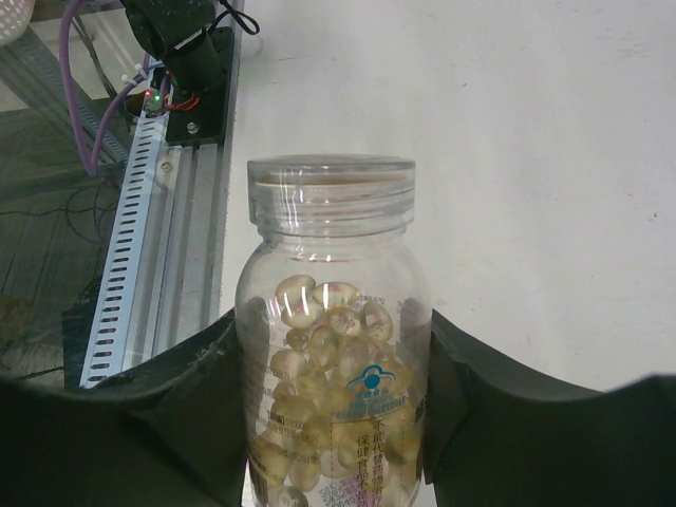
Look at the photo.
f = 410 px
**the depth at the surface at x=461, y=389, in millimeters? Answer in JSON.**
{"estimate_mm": 83}

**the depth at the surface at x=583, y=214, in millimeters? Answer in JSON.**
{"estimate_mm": 382}

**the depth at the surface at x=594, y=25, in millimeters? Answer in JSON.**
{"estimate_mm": 493}

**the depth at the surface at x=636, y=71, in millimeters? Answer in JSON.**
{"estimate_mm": 453}

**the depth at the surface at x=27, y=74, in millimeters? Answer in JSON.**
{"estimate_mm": 748}

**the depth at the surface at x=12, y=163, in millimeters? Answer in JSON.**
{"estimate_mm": 1118}

